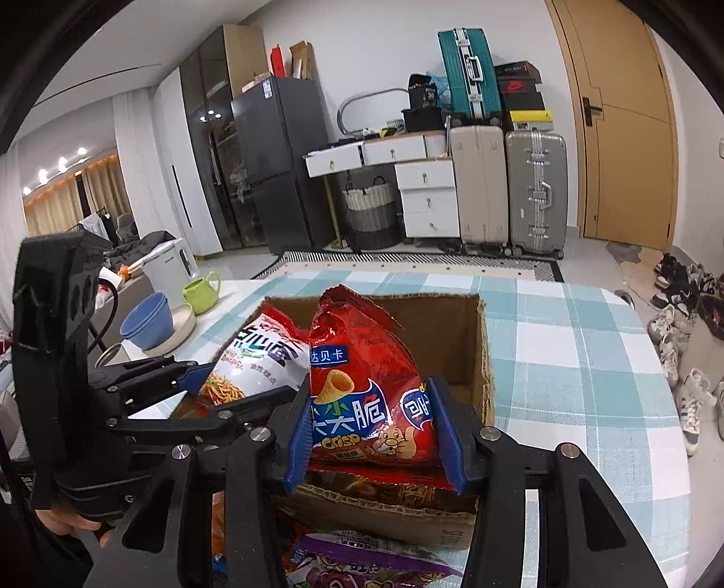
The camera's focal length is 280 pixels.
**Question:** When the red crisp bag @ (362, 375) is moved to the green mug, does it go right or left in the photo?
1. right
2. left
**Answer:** 2. left

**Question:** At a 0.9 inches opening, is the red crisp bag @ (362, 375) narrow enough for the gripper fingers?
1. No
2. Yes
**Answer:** 1. No

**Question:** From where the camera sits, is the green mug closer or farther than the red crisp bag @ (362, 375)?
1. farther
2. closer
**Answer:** 1. farther

